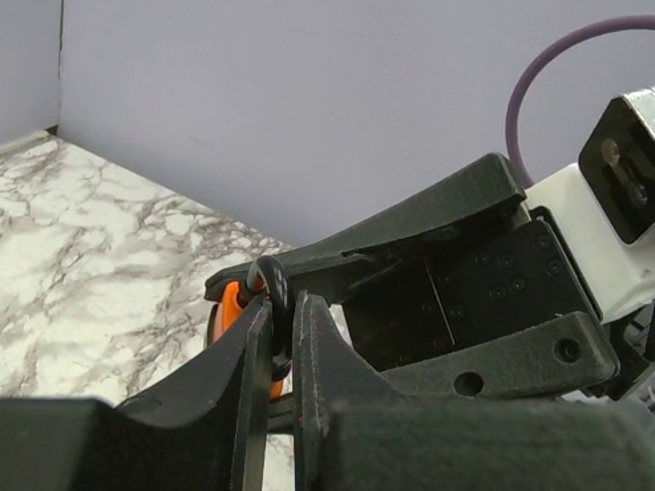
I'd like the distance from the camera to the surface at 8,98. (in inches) 29.6 inches from the camera.
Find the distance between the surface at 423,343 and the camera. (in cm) Maybe 21.8 centimetres.
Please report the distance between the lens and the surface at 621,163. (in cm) The camera is 17.7 centimetres from the surface at 621,163.
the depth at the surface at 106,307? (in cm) 57.5 centimetres from the camera.
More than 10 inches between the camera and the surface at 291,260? no
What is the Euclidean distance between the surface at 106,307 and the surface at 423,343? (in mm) Estimated: 458 millimetres.
